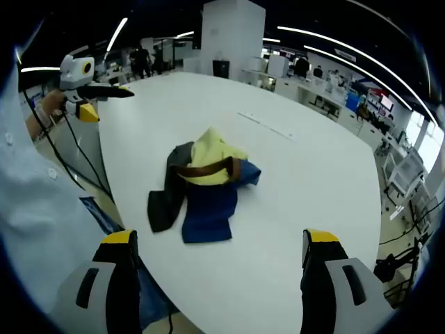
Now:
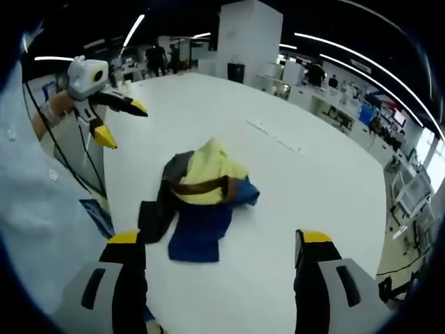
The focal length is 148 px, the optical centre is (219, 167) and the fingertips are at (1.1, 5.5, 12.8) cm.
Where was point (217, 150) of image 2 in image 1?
[217, 138]
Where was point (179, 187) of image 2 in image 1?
[187, 170]
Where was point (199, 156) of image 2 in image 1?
[200, 145]
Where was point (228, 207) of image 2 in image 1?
[233, 187]
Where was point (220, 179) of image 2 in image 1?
[224, 161]
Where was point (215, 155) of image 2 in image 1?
[216, 142]
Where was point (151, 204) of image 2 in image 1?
[159, 193]
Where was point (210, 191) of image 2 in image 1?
[216, 172]
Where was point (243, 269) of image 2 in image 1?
[253, 244]
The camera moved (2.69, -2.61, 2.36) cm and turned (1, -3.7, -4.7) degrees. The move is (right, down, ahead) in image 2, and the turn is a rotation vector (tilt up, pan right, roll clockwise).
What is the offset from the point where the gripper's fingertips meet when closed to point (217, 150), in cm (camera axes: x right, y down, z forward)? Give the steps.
In image 1: (217, 138)
Lens distortion: small
Without the rotation = (217, 138) rotated by (-1, 3.7, 4.7) degrees = (229, 141)
Disparity in x = 229 - 217 = 12 px
Pixels from centre = 229 - 219 = 10 px
Depth = (focal length × move right - pixels from centre × move ahead) / disparity = (148 × 2.69 - 10 × 2.36) / 12 = (398.12 - 23.6) / 12 = 374.52 / 12 = 31.2 cm
Right of the camera = (x - centre x) × depth / focal length = (217 - 219) × 31.2 / 148 = -0.4 cm
Down from the camera = (y - centre y) × depth / focal length = (150 - 167) × 31.2 / 148 = -3.6 cm
Offset = (right, down, depth) - fingertips = (-0.4, -3.6, 31.2) - (1.1, 5.5, 12.8) = (-1.5, -9.1, 18.4) cm
If I closed now, would that point be between the fingertips? no
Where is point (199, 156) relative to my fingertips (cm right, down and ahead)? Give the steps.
In image 1: (200, 145)
Lens distortion: too large to triangulate
Estimated depth ≈ 32.2 cm
Right of the camera = (x - centre x) × depth / focal length = (199 - 219) × 32.2 / 148 = -4.4 cm
Down from the camera = (y - centre y) × depth / focal length = (156 - 167) × 32.2 / 148 = -2.4 cm
Offset = (right, down, depth) - fingertips = (-4.4, -2.4, 32.2) - (1.1, 5.5, 12.8) = (-5.5, -7.9, 19.4) cm
If I closed now, would that point be between the fingertips? no
